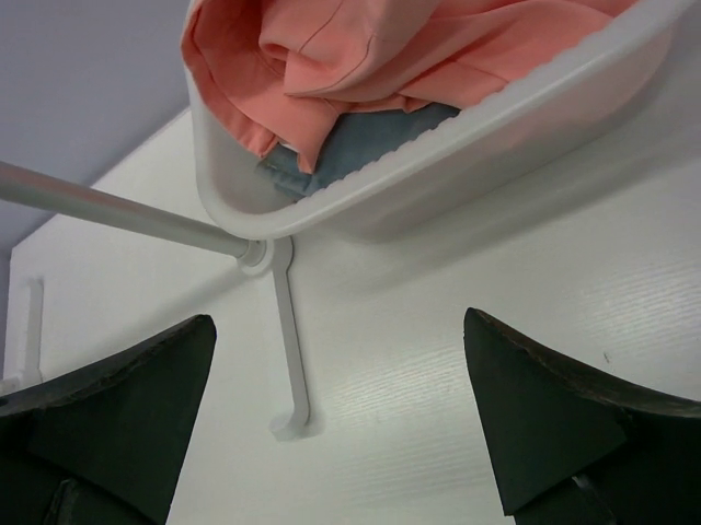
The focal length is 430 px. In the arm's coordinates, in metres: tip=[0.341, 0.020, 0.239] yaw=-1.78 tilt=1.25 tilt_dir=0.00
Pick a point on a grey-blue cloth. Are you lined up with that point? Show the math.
Grey-blue cloth: pixel (362, 137)
Going straight down, the gripper lands at: (504, 363)
Offset right in the picture ≈ -0.053 m
Offset up in the picture ≈ 0.154 m
Picture right, in the arm's axes = (cos(yaw), sin(yaw)) = (cos(-1.78), sin(-1.78)) = (-0.208, -0.978)
Picture up, in the arm's axes = (-sin(yaw), cos(yaw)) = (0.978, -0.208)
Move = offset right × picture right + offset up × picture up = -0.053 × (-0.208, -0.978) + 0.154 × (0.978, -0.208) = (0.162, 0.020) m
New position = tip + move = (0.341, 0.020) + (0.162, 0.020) = (0.503, 0.040) m
Length of the move = √(0.162² + 0.020²) = 0.163 m
Lined up (within 0.02 m)? 0.163 ≥ 0.02, so no
